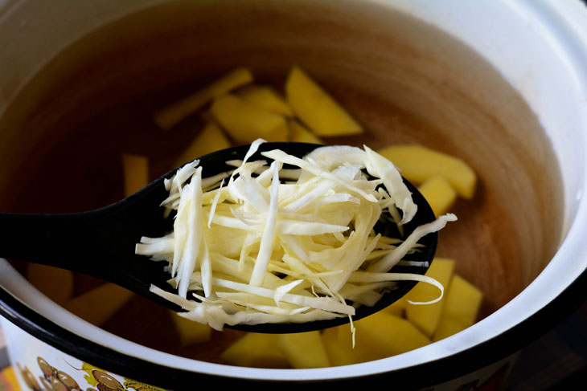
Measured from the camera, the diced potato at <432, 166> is 35.7 centimeters away.
